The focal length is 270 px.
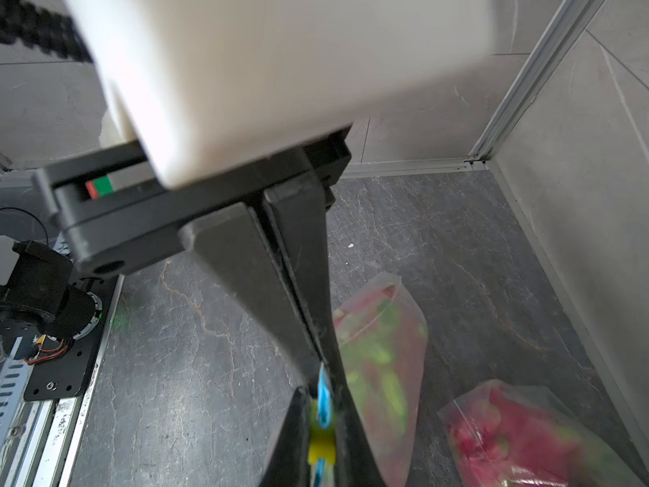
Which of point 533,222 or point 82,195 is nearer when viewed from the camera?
point 82,195

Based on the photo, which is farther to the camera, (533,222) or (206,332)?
(533,222)

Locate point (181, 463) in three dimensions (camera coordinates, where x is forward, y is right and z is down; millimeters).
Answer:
(329, -172, 247)

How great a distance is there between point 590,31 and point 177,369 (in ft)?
2.493

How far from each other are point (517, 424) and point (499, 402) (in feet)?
0.067

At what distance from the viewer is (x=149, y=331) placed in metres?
0.401

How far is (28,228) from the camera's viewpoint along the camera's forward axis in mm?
475

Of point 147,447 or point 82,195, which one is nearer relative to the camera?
point 82,195

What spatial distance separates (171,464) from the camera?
1.078 feet

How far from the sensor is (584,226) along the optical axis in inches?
16.70

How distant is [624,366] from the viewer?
0.377m

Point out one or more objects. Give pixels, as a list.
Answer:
- yellow zipper slider [321, 447]

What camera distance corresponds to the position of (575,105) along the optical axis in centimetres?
43.4

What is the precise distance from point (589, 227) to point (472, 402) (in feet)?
1.131

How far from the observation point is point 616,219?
38.0cm

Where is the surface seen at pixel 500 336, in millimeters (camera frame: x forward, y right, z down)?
(410, 267, 132)

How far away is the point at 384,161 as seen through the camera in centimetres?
63.3

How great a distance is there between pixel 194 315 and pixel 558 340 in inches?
21.82
